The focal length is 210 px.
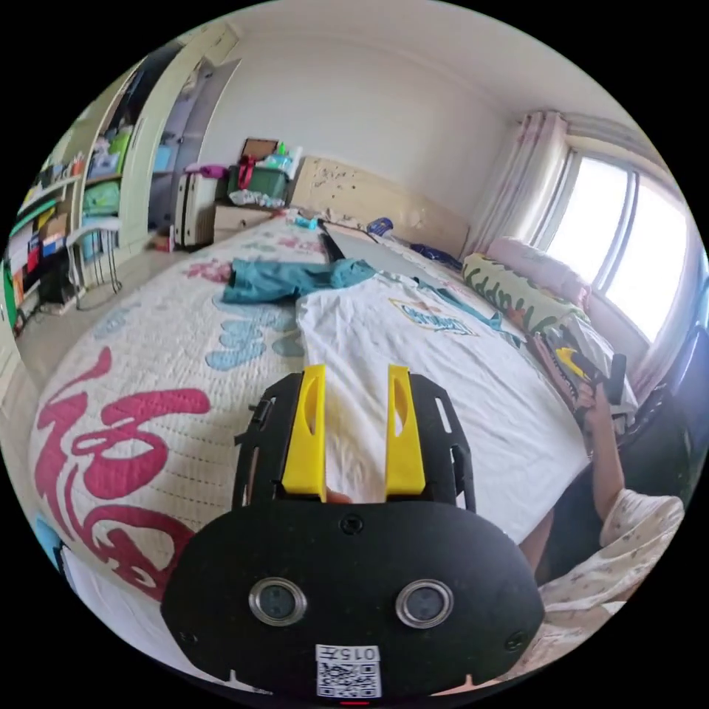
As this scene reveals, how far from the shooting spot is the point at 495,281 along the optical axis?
2238mm

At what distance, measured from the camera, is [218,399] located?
31.0 centimetres

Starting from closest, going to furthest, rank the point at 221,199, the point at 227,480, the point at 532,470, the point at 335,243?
the point at 227,480 → the point at 532,470 → the point at 335,243 → the point at 221,199

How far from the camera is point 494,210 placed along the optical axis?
3081 millimetres

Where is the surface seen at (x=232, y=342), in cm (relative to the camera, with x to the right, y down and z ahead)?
(-28.7, -4.0, 42.4)

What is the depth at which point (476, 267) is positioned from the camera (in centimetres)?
255.5

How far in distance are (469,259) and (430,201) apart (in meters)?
2.04

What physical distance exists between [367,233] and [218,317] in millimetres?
3617

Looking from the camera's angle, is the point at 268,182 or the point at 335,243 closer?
the point at 335,243

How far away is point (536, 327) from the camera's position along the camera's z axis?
1679 mm

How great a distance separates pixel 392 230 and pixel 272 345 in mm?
4369

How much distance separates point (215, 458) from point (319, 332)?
372 millimetres

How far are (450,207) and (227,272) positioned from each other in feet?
16.21

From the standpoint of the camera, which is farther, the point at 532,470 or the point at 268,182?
the point at 268,182

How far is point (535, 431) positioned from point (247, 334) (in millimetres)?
848

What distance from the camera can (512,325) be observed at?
5.780ft

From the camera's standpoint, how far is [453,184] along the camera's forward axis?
3.28 m

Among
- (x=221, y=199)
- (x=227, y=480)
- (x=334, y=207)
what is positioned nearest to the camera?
(x=227, y=480)

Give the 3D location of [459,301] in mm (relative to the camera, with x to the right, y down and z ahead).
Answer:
(617, -358, 1173)

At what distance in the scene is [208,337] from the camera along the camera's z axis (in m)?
0.40

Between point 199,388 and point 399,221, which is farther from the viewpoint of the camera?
point 399,221

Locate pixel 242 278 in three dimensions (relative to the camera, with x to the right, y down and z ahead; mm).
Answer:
(-387, -270, 604)

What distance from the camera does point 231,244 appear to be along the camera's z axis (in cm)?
99.8
